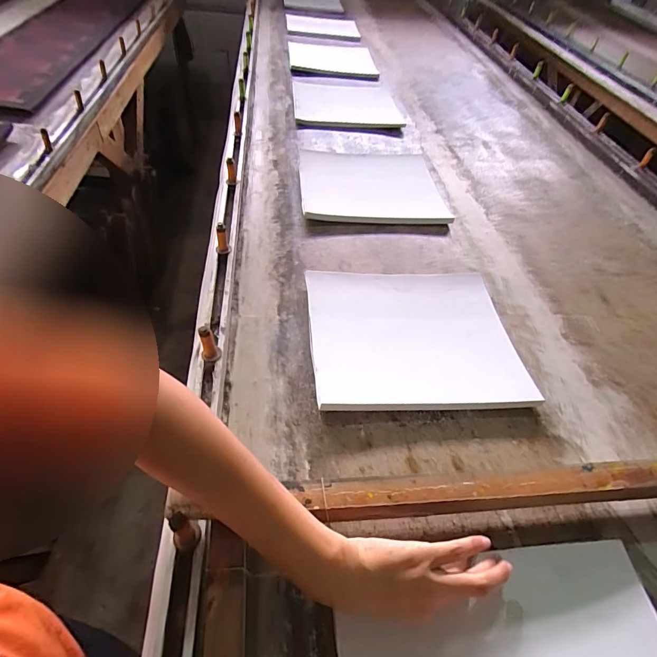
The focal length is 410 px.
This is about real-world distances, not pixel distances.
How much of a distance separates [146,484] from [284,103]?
1128mm

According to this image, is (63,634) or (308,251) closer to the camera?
(63,634)

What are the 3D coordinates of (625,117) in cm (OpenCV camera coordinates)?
(101.3, -72.1, 138.7)

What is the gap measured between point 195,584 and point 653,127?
1.720 meters

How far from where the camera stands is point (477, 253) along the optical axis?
27.57 inches

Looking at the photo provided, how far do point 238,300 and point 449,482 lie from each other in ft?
1.180

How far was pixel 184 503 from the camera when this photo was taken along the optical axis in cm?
32.5

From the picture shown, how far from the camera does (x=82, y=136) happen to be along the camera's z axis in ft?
3.134

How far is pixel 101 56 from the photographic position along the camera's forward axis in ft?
3.822

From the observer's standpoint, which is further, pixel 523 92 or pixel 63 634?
pixel 523 92

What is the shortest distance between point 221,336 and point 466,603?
0.358 meters

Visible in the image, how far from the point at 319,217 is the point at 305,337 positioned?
0.893 feet

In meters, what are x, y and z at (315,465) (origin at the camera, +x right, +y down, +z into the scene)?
(-0.014, 0.142, 0.422)

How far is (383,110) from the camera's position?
1.030 m

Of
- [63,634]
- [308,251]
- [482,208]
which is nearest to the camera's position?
[63,634]

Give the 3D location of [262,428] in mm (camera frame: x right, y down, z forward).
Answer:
(-72, 109, 444)

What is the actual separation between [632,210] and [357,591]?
945mm

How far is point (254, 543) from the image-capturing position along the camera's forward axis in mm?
304

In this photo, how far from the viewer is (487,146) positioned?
1.010m

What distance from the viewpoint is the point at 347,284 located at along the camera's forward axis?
588 mm

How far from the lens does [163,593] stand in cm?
31.1

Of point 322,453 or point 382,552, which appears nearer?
point 382,552

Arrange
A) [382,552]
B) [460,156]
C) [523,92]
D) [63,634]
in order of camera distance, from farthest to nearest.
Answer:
[523,92] > [460,156] > [63,634] > [382,552]
